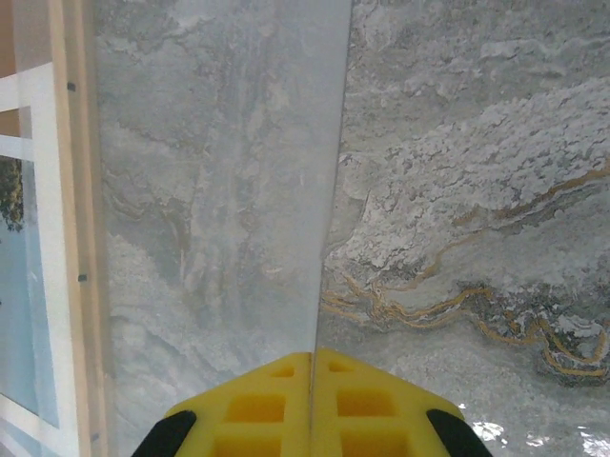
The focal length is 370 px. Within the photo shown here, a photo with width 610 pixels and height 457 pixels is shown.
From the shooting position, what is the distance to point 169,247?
21.4 centimetres

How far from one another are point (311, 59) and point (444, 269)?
10.3 centimetres

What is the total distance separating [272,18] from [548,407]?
7.45 inches

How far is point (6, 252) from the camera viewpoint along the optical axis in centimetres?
31.2

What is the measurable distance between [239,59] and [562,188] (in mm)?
145

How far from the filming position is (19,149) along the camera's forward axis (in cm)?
28.4

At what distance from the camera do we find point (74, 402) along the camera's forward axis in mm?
283

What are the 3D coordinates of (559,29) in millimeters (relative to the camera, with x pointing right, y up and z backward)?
(80, 63, -116)

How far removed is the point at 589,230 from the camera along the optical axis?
0.117m

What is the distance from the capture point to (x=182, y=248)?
209mm

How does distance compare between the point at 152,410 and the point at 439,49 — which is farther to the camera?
the point at 152,410

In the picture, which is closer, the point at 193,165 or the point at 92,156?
the point at 193,165

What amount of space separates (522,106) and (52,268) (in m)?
0.314

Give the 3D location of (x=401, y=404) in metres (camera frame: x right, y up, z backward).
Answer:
(0.017, -0.031, -0.066)

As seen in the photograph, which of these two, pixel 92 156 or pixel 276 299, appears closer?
pixel 276 299

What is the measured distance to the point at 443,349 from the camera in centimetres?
14.3

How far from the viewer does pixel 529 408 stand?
0.428 feet

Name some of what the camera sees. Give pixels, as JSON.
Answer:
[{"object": "hazy clear pane", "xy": [219, 190]}]
